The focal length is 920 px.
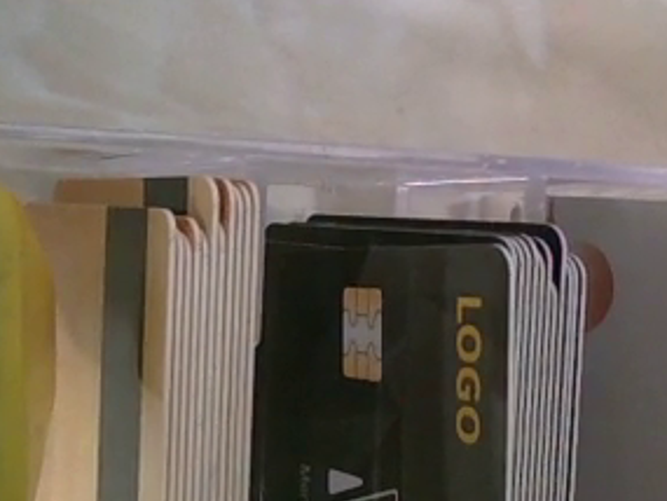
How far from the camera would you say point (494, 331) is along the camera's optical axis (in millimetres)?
96

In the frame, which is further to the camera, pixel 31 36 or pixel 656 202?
pixel 31 36

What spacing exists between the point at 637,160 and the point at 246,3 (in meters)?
0.079

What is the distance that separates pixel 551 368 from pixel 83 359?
0.056 m

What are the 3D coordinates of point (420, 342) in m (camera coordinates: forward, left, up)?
(0.104, -0.010, -0.010)

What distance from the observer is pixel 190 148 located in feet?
0.520

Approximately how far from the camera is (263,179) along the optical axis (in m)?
0.161

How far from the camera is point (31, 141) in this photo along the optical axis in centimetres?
15.4

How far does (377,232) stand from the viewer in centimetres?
11.0

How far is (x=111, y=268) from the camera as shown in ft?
0.367

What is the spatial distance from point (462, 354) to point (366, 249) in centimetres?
1.9

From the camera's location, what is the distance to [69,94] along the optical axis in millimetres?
155

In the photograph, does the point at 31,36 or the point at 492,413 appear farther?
the point at 31,36

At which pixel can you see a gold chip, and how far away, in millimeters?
(363, 335), 110 millimeters

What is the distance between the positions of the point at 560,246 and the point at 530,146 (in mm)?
76

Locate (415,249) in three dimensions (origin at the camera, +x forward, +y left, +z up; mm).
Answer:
(104, -9, 0)

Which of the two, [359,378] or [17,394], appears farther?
[359,378]

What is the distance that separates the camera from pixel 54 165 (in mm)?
155
